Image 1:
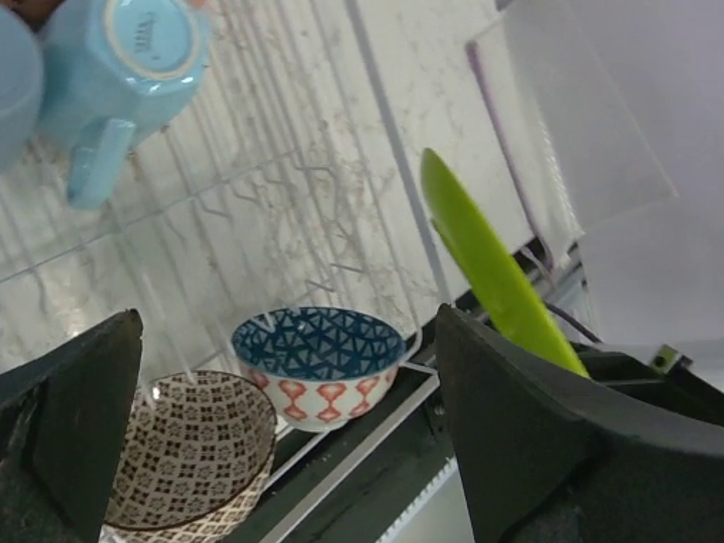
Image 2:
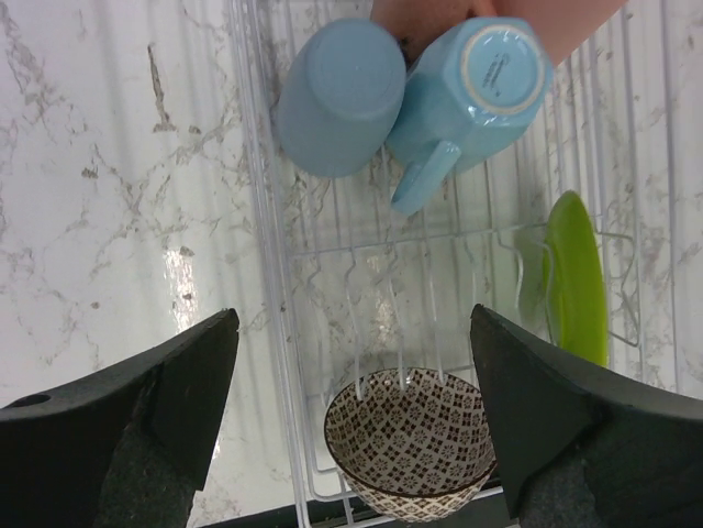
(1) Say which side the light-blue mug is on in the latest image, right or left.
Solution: right
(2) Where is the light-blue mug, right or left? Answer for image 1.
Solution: left
